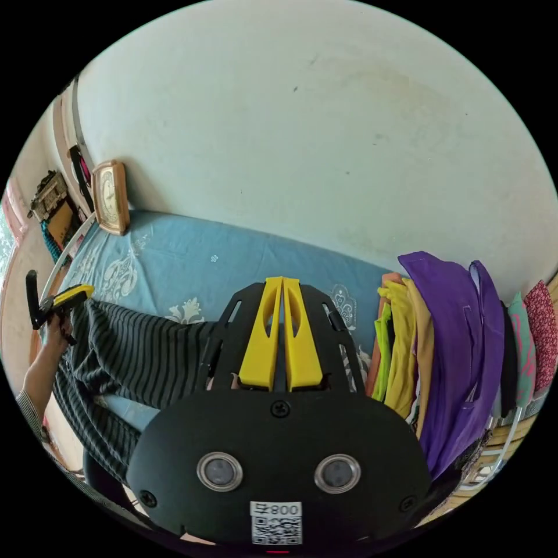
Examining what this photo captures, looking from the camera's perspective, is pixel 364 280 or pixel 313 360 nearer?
pixel 313 360

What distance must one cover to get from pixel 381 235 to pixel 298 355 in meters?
0.36

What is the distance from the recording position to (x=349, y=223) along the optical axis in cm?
32.5

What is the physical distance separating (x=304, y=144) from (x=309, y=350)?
0.999 ft

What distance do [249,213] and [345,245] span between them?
25.4cm

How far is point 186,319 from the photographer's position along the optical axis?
0.30m

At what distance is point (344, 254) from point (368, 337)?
0.700 ft

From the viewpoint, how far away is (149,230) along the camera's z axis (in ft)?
1.38

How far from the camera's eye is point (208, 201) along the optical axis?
383 millimetres

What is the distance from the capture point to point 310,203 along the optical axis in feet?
1.03

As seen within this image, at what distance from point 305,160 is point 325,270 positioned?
0.24m

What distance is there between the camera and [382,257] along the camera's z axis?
36.8cm

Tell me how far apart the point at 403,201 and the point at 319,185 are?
167mm

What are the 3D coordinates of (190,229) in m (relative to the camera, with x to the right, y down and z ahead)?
(-0.260, -0.157, 0.417)

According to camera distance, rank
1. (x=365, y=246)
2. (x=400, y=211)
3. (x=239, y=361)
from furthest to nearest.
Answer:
1. (x=365, y=246)
2. (x=400, y=211)
3. (x=239, y=361)

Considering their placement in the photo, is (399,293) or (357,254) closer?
(399,293)

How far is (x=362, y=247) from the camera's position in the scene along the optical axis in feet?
1.20

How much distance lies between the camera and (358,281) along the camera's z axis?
365 mm

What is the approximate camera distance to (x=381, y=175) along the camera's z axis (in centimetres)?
21.4

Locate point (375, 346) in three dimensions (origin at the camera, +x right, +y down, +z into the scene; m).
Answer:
(0.188, 0.122, 0.277)

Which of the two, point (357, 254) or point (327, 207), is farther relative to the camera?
point (357, 254)

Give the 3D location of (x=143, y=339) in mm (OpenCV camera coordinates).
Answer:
(-289, 116, 261)

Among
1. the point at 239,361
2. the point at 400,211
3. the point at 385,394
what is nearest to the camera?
the point at 239,361
